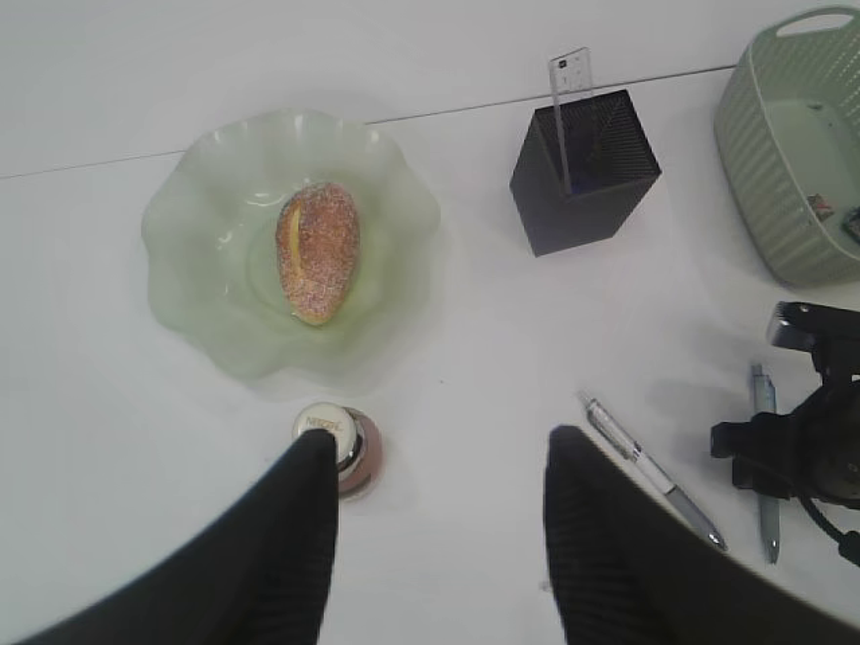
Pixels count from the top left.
the bread left-right relation to gripper ... left
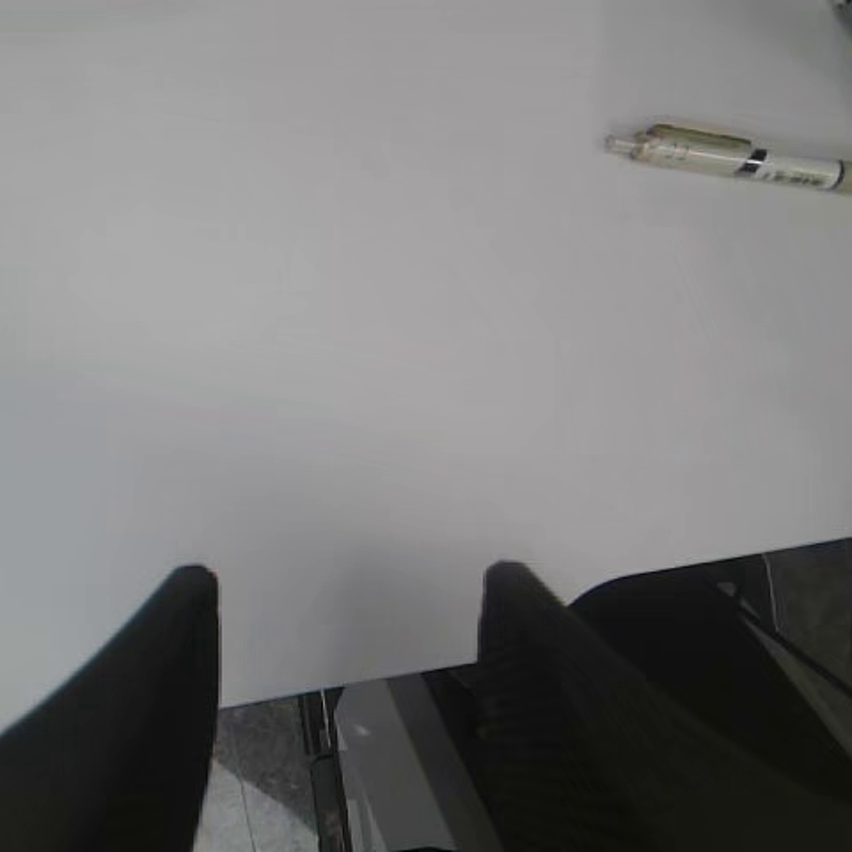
the pen left-right relation to gripper ... right
